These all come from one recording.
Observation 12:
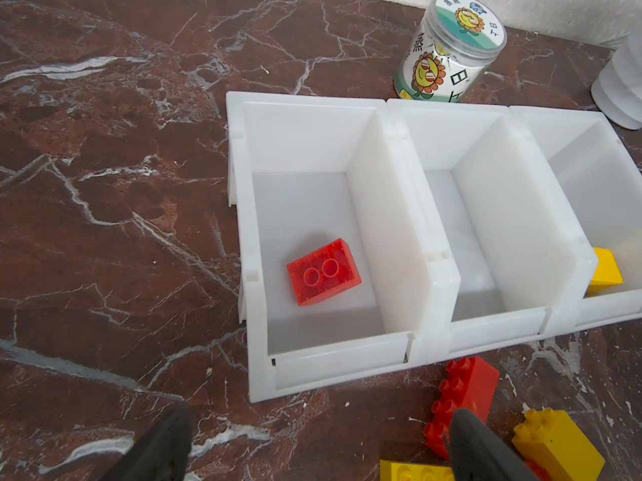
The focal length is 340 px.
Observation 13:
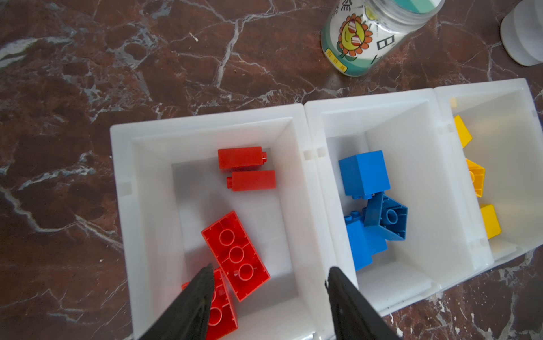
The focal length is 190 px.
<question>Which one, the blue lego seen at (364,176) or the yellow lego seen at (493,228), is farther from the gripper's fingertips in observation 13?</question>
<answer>The yellow lego</answer>
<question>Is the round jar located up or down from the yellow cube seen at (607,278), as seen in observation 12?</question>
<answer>Up</answer>
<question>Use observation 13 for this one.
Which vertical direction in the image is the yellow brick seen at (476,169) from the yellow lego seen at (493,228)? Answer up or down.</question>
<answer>Up</answer>
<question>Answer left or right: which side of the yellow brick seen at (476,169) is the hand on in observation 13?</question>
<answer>Left</answer>
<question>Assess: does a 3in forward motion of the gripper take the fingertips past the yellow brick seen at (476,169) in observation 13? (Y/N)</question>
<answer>N</answer>
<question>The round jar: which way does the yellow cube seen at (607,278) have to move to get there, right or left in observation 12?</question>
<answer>Left</answer>
